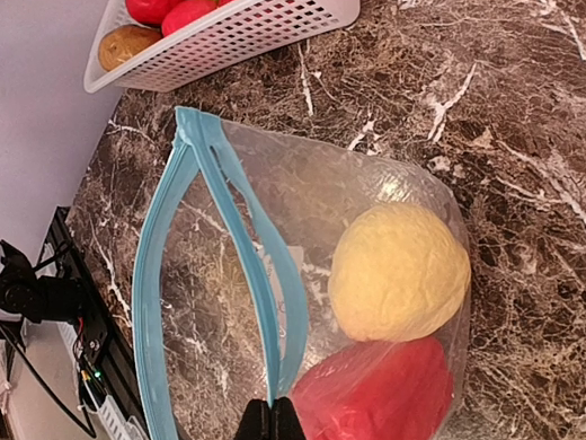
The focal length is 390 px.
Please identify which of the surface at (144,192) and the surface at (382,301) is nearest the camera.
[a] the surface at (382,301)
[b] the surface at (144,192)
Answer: a
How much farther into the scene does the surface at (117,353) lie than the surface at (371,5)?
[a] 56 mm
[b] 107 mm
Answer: b
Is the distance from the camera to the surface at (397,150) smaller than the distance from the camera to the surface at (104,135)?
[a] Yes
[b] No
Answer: a
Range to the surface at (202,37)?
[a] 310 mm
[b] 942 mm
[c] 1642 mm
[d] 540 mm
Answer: a
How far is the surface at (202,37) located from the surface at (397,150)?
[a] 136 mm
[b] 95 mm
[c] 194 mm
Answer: c
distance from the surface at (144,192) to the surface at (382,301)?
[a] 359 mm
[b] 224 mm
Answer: a
